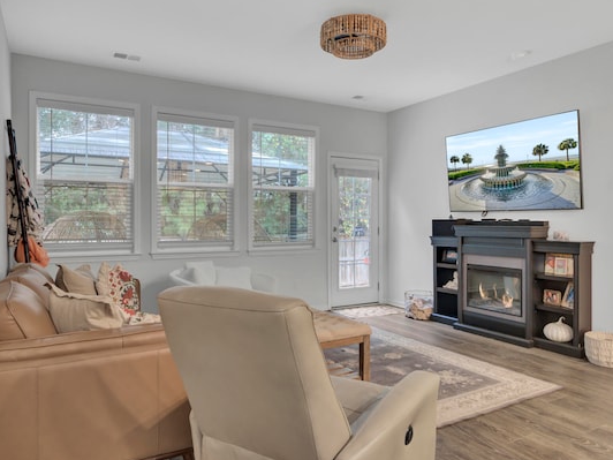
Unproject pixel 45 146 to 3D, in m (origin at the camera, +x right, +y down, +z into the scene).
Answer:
(-2.51, -0.80, 4.35)

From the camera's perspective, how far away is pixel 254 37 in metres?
3.80

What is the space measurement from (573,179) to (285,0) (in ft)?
9.94

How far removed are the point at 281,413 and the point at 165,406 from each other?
909mm

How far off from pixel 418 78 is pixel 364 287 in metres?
2.88

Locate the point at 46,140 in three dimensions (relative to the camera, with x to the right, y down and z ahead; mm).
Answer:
(-2498, -864, 4357)

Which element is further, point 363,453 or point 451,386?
point 451,386

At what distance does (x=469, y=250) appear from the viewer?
4876 mm

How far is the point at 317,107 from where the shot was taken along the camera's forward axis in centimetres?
587

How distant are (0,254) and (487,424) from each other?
3.38m

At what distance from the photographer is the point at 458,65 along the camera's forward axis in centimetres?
444

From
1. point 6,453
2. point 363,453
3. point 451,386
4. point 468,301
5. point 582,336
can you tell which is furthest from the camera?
point 468,301

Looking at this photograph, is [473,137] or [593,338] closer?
[593,338]

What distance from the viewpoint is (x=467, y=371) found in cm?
354

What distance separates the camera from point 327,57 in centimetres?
423

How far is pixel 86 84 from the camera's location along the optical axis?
4.50 meters

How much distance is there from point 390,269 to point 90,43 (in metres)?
4.52

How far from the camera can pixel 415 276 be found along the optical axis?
600 centimetres

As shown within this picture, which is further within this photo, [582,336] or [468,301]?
[468,301]

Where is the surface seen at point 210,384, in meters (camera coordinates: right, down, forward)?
(-0.29, 0.47, 1.36)

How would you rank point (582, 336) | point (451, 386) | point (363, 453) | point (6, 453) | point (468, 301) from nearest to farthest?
point (363, 453)
point (6, 453)
point (451, 386)
point (582, 336)
point (468, 301)

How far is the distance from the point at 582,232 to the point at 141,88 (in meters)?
4.60

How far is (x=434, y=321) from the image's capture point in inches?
211
